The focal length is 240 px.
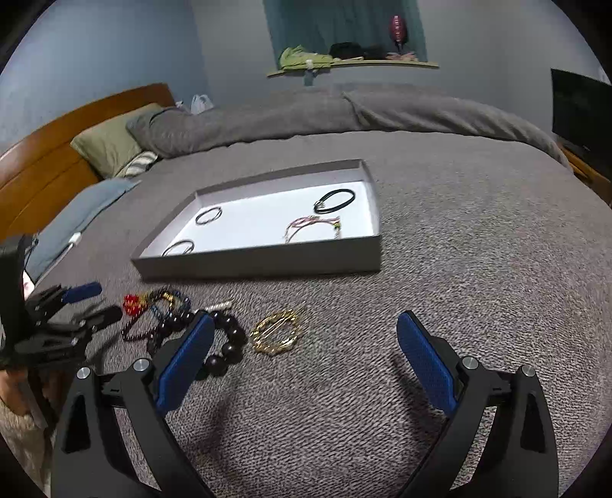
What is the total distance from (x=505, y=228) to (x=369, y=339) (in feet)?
0.692

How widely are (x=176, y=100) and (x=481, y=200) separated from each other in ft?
7.185

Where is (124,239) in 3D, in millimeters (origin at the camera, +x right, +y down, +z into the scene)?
(-354, -24, 372)

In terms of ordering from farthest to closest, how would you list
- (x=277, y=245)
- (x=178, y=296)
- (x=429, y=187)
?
(x=429, y=187) > (x=178, y=296) > (x=277, y=245)

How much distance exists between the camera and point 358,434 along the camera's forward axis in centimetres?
9.2

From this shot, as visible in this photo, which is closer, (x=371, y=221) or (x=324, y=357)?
(x=324, y=357)

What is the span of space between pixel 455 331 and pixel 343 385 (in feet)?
0.271

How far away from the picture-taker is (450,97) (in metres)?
0.529

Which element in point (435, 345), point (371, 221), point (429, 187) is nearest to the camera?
point (435, 345)

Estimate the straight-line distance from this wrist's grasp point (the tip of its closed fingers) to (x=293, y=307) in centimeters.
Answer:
5.4

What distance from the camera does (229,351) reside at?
0.145 metres

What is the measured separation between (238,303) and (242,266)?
35 mm

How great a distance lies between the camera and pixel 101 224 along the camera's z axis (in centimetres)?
50.4

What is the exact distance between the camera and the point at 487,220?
212mm

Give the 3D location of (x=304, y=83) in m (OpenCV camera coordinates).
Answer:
(0.013, -1.568, 1.799)

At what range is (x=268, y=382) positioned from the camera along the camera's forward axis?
0.427ft

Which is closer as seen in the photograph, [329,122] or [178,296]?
[178,296]

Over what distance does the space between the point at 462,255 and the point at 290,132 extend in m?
0.665

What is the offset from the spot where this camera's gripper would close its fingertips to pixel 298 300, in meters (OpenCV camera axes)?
(-0.005, 0.003, 0.057)

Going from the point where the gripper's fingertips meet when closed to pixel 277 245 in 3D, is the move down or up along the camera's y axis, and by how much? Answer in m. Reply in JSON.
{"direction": "up", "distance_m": 0.042}

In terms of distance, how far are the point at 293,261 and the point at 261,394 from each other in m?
0.110

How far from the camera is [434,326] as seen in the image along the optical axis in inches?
5.38

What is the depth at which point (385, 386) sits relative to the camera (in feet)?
0.368

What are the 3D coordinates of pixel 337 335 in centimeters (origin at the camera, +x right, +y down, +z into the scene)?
(2.3, 5.6, 15.1)

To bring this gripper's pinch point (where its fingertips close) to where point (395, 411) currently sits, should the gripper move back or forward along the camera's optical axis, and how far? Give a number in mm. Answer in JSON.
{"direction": "back", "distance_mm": 31}

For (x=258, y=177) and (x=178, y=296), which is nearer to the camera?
(x=178, y=296)

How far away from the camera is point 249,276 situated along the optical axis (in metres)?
0.218
